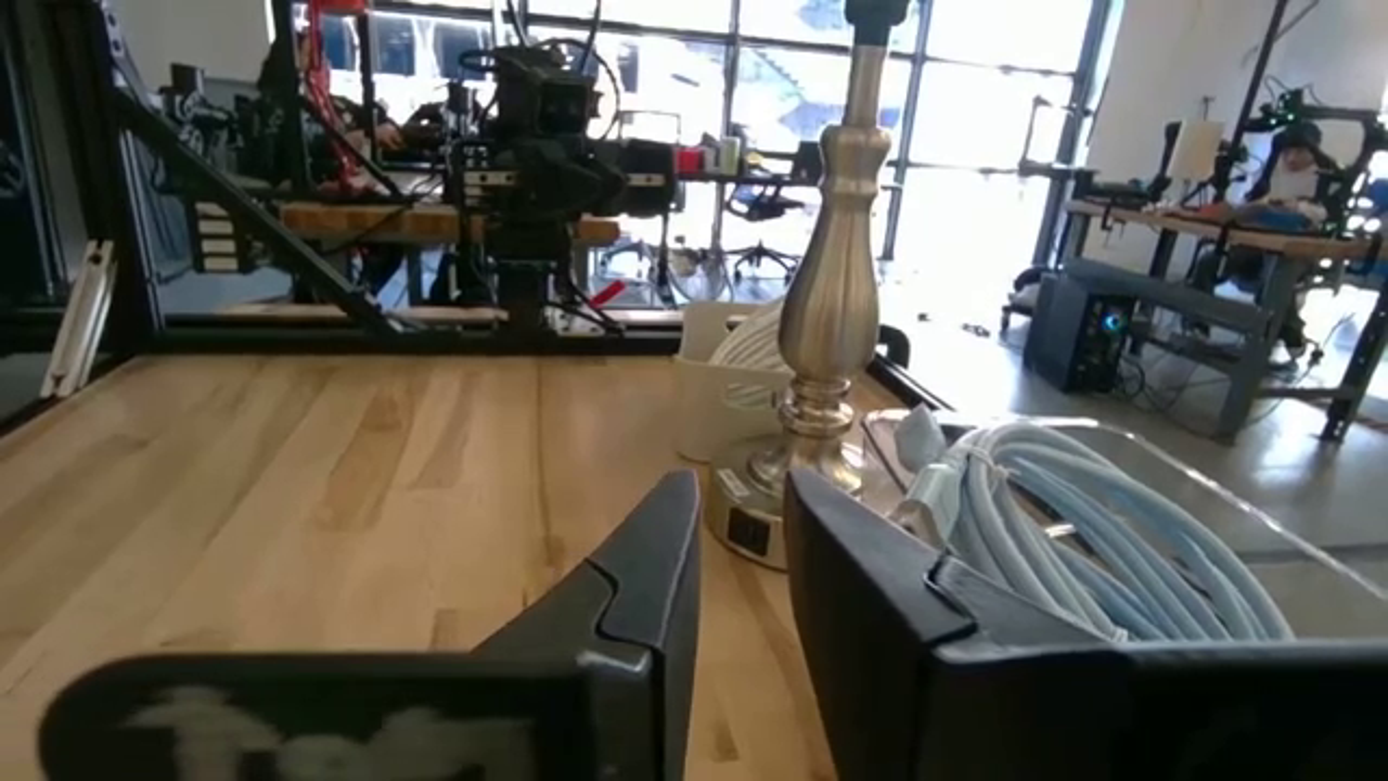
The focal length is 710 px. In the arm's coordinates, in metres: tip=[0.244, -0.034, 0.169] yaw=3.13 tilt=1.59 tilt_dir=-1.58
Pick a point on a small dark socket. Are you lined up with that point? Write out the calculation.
Small dark socket: at (753, 528)
Where the gripper would land if lowered vertically: below the image
Offset right in the image ≈ 0.033 m
Offset up in the image ≈ 0.270 m
Image right, in the arm's axes = (cos(yaw), sin(yaw)) = (cos(3.13), sin(3.13)) = (-1.000, 0.012)
Image up, in the arm's axes = (-sin(yaw), cos(yaw)) = (-0.012, -1.000)
Move = offset right × image right + offset up × image up = 0.033 × (-1.000, 0.012) + 0.270 × (-0.012, -1.000) = (-0.036, -0.270) m
Target = tip + move = (0.244, -0.034) + (-0.036, -0.270) = (0.208, -0.304) m
Length of the move = √((-0.036)² + (-0.270)²) = 0.272 m
Lined up (within 0.02 m)? 0.272 ≥ 0.02, so no
